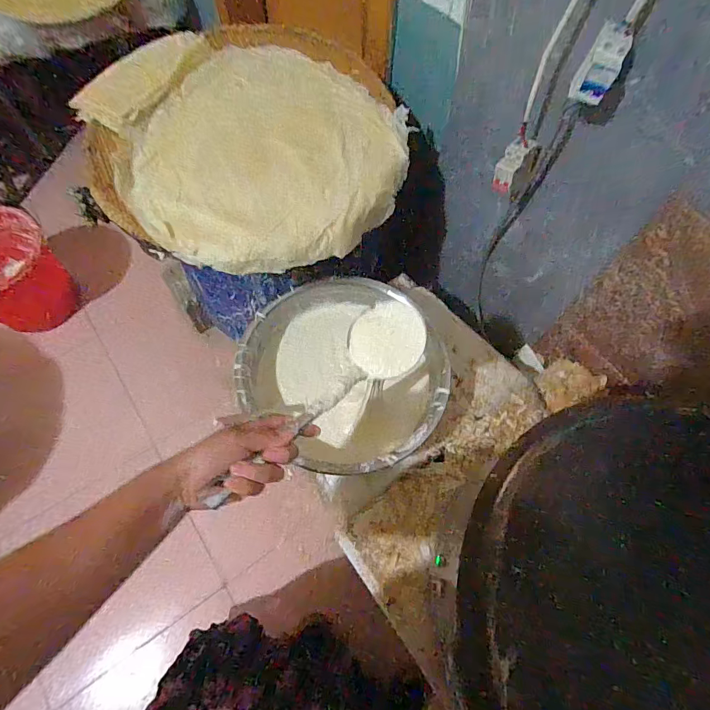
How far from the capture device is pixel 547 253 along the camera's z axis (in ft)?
2.735

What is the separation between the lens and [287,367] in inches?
32.68

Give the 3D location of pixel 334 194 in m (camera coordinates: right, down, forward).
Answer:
(-0.037, -0.291, 0.740)

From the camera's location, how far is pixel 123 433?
58.89 inches

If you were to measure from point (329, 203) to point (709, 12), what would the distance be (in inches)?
20.89

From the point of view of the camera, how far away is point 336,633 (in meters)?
0.713

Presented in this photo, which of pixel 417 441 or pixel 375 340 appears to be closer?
pixel 375 340

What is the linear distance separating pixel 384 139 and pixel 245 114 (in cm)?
28.8

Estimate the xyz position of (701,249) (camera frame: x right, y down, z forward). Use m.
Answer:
(0.484, -0.148, 0.570)

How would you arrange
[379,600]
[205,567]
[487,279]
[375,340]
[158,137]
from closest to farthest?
[375,340] < [379,600] < [158,137] < [487,279] < [205,567]

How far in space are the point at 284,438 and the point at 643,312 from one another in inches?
25.72

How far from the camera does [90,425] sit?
55.73 inches

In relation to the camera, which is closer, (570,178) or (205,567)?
(570,178)

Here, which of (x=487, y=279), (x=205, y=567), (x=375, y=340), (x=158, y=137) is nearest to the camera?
(x=375, y=340)

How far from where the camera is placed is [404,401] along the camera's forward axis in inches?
32.24

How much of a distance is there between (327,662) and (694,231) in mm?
871

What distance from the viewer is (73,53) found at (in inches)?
57.59

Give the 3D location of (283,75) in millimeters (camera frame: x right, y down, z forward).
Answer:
(-152, -597, 870)

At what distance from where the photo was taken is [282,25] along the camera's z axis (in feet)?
3.043

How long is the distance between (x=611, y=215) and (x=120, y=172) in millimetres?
868

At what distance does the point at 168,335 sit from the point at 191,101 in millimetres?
923

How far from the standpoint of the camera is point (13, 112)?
145.5 cm

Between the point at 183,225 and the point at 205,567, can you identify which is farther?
the point at 205,567
